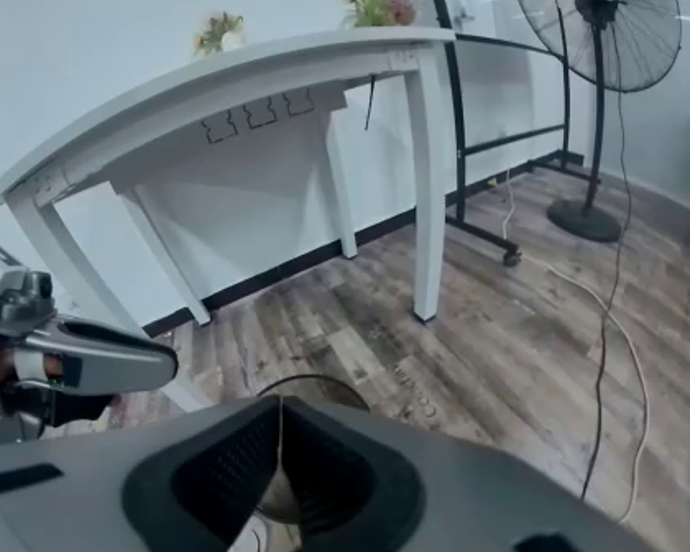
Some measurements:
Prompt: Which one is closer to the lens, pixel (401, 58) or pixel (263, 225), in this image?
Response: pixel (401, 58)

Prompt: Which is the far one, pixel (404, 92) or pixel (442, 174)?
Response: pixel (404, 92)

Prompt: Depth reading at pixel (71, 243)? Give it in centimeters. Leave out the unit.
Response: 25.3

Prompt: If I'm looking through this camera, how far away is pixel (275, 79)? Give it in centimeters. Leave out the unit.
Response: 29.7

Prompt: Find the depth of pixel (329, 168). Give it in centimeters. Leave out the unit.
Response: 94.8

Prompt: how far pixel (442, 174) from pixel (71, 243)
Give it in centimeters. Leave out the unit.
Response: 75.9

